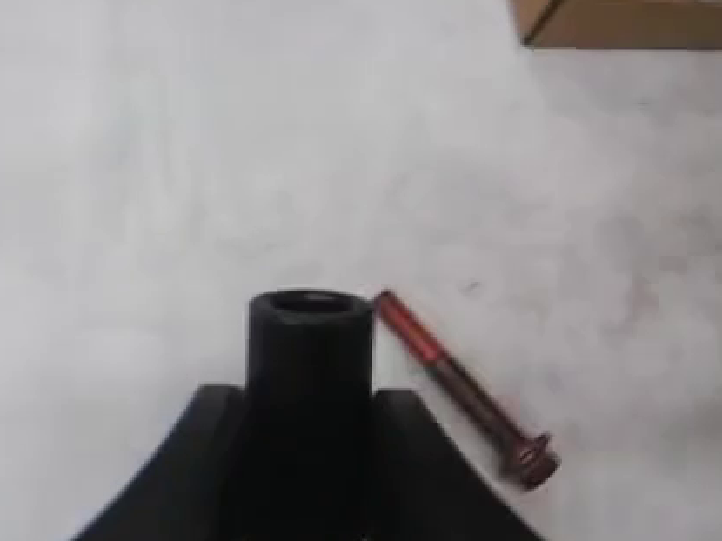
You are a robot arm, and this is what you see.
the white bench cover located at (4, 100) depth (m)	0.268
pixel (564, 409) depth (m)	0.286
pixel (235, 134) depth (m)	0.286
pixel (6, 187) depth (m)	0.260
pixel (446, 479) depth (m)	0.092
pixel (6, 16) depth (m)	0.277
